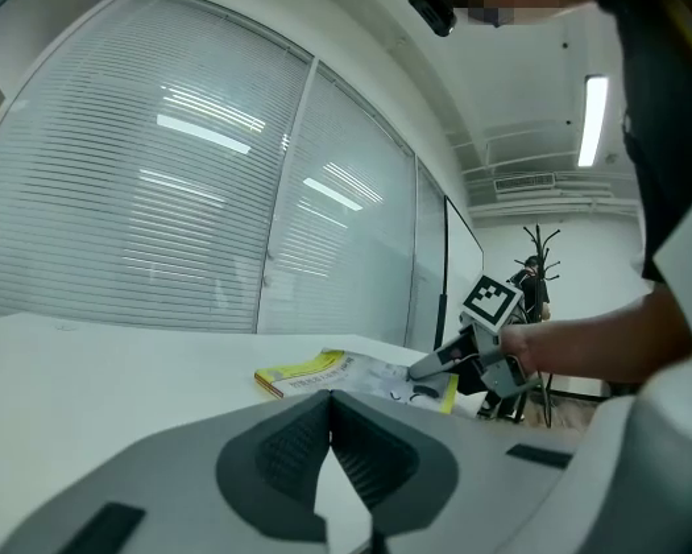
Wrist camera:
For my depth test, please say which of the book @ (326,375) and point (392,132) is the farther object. point (392,132)
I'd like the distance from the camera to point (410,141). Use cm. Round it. 149 centimeters
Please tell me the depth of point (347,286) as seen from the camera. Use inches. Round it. 37 inches
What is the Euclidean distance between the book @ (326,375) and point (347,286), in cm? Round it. 63 centimeters
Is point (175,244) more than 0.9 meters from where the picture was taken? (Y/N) N
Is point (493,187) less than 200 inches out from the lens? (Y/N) Y
